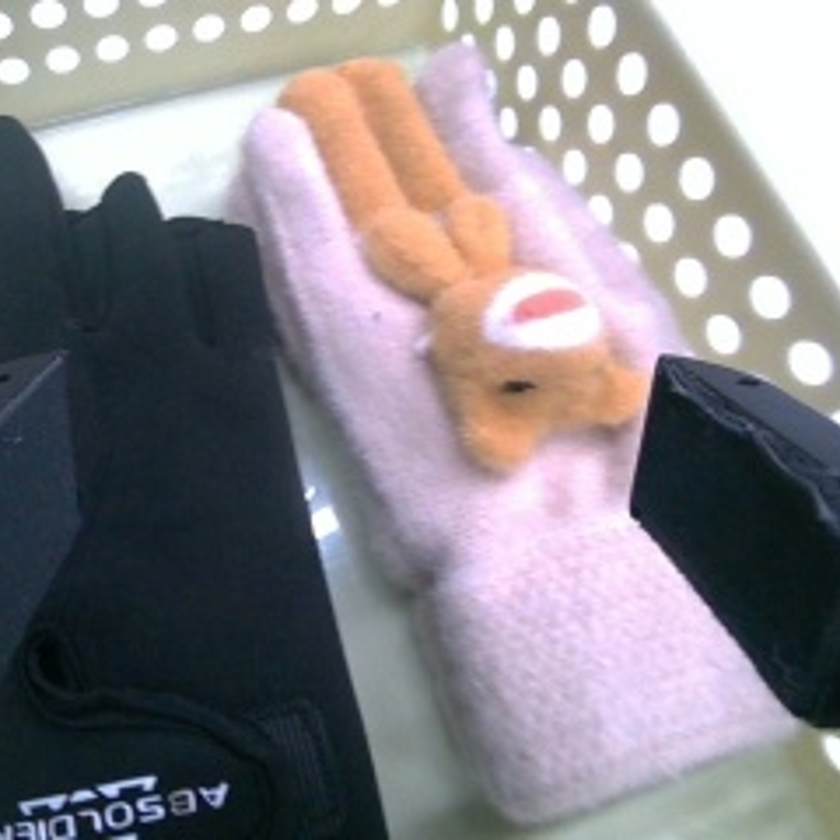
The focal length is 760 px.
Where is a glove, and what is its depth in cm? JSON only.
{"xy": [603, 691], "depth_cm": 14.4}
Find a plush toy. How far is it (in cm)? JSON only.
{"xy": [530, 372], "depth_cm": 15.2}
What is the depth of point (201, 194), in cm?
22.9
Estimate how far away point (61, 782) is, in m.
0.139
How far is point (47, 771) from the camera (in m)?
0.140
